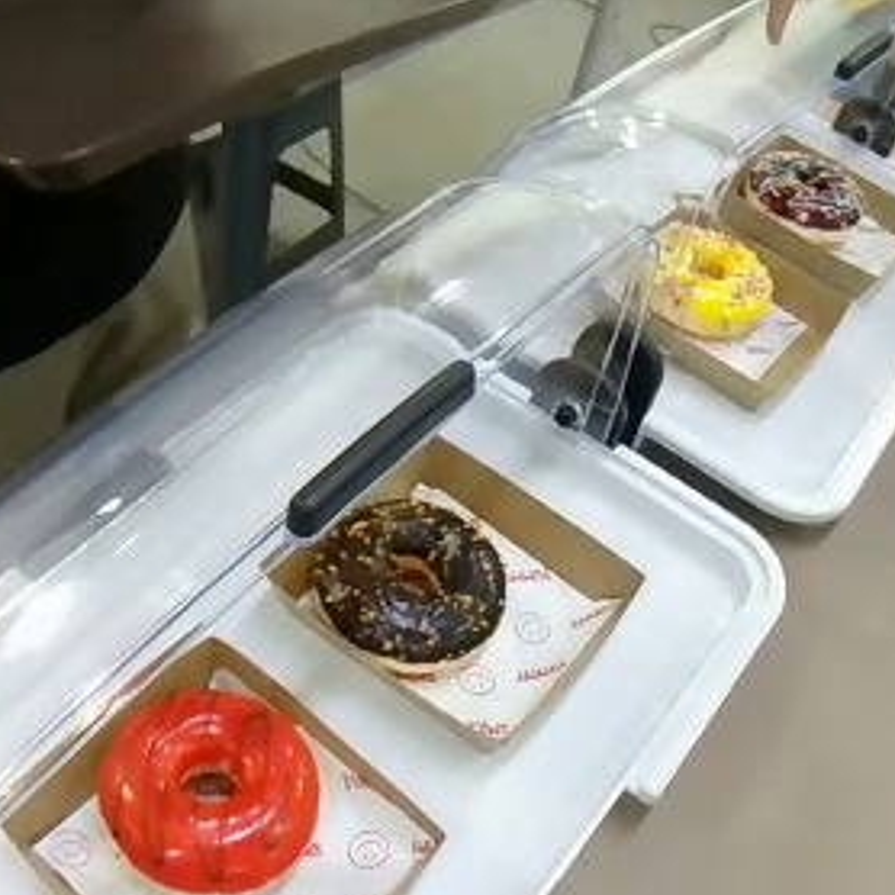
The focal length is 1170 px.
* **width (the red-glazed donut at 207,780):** 9.3 cm
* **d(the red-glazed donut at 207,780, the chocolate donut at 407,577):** 15.1 cm
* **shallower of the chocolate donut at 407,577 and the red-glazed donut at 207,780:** the red-glazed donut
